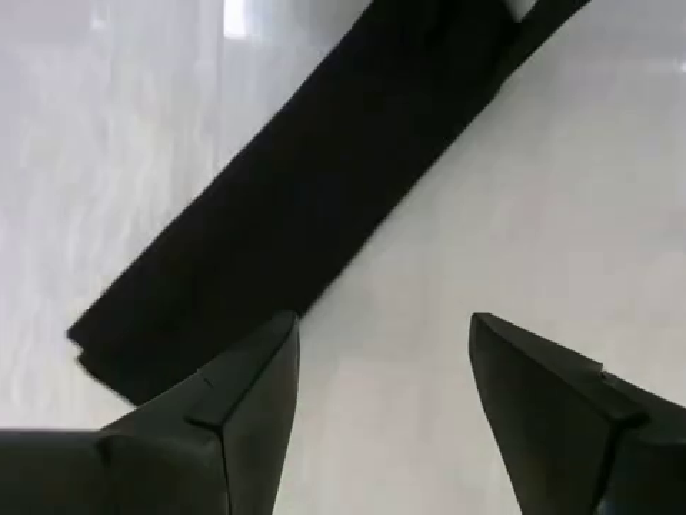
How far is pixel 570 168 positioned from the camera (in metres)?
0.22

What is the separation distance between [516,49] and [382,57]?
6.2cm

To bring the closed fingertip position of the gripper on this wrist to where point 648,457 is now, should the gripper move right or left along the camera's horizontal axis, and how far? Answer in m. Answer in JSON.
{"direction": "right", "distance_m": 0.025}

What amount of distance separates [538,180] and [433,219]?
54mm

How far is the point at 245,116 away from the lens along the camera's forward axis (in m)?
0.20

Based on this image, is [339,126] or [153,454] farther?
[339,126]

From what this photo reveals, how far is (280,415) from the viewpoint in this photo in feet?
0.28

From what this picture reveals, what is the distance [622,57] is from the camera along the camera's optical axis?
22.1 cm

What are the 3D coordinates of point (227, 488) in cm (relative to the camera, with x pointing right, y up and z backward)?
(-1.5, -3.1, -6.0)

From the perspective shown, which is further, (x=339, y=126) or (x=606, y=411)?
(x=339, y=126)

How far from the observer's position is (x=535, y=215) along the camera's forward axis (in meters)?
0.22

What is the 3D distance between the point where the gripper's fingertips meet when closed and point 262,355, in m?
0.04

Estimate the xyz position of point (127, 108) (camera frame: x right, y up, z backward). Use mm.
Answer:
(-93, 64, -199)

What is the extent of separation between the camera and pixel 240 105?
20.4 centimetres

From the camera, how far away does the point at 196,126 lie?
0.20 m

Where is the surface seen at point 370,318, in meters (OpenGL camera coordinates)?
(0.012, -0.027, -0.208)

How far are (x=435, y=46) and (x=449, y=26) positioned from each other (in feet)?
0.04

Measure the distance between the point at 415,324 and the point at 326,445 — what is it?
6.7cm

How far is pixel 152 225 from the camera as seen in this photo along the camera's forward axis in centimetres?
19.9

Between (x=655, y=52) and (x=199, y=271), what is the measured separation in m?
0.24

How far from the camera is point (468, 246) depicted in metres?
0.21

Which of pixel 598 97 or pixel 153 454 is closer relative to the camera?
pixel 153 454

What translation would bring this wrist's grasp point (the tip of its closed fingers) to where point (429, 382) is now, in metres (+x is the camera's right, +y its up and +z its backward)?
(0.029, -0.037, -0.100)

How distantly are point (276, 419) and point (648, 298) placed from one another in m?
0.21

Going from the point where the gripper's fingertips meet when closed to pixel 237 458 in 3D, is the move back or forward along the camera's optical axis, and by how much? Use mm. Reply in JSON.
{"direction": "back", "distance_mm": 46}
